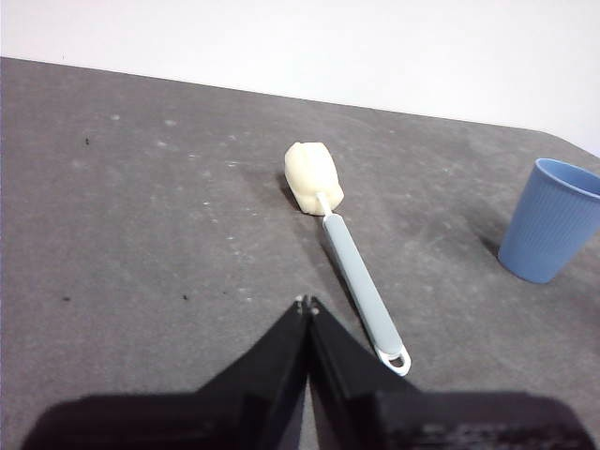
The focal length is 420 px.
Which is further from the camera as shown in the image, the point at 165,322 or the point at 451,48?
the point at 451,48

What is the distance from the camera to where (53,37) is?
0.635 m

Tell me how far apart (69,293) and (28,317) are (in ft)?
0.091

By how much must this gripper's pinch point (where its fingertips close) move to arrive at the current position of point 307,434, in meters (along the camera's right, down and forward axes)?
(0.001, 0.087, 0.101)

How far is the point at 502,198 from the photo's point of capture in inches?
24.83

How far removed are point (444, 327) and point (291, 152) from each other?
0.761 ft

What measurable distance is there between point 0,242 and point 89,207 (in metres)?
0.074

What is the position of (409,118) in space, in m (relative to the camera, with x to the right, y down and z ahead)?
(0.216, -0.226, 0.899)

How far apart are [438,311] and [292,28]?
582 millimetres

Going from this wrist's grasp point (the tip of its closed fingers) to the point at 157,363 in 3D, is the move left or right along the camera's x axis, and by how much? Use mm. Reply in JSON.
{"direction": "left", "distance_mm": 87}

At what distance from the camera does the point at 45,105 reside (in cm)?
51.3

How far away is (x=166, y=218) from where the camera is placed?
375mm

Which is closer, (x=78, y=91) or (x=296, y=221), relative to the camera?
(x=296, y=221)

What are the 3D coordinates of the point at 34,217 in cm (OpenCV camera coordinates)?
(-21.2, -0.7, 33.3)

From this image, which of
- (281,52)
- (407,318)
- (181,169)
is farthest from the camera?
(281,52)

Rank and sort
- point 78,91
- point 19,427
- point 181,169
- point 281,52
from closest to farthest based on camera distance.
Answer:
point 19,427 → point 181,169 → point 78,91 → point 281,52

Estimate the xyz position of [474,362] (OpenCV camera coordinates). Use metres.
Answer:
(0.124, 0.101, 0.316)

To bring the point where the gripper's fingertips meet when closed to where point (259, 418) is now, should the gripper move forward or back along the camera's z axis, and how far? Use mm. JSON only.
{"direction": "back", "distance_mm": 67}

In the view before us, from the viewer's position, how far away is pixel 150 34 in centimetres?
67.6

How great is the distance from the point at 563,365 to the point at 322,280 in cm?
20.2

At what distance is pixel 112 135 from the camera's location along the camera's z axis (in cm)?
49.0

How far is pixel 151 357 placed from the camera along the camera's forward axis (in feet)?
0.825

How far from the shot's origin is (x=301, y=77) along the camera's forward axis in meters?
0.802

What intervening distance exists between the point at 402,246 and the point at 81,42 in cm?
57.5

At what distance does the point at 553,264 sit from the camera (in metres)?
0.424

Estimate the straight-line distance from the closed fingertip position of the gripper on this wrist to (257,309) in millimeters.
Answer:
180

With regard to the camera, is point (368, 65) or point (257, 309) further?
point (368, 65)
